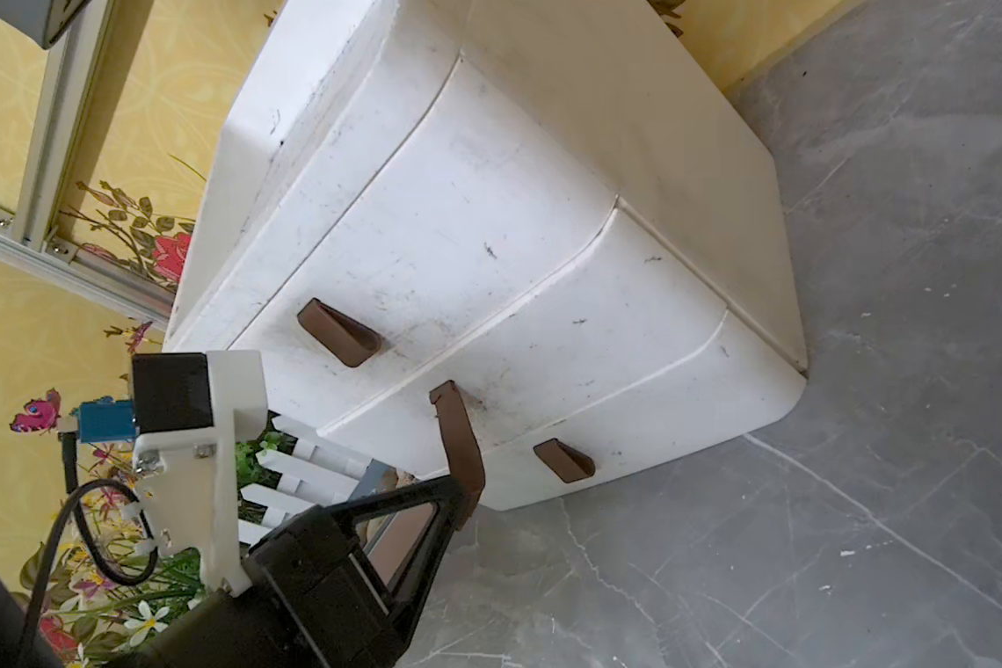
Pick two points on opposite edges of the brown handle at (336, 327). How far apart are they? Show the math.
True span ≈ 3.7 cm
Edges: (308, 303), (370, 357)
Apparent span = √((370 − 308)² + (357 − 303)²) = 82 px
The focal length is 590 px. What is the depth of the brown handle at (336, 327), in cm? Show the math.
Depth = focal length × true span ÷ apparent span = 590 × 3.7 ÷ 82 = 26.6 cm
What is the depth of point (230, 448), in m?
0.236
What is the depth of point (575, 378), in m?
0.300
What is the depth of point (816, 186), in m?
0.364
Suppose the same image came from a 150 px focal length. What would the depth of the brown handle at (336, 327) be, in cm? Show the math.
Depth = focal length × true span ÷ apparent span = 150 × 3.7 ÷ 82 = 6.8 cm
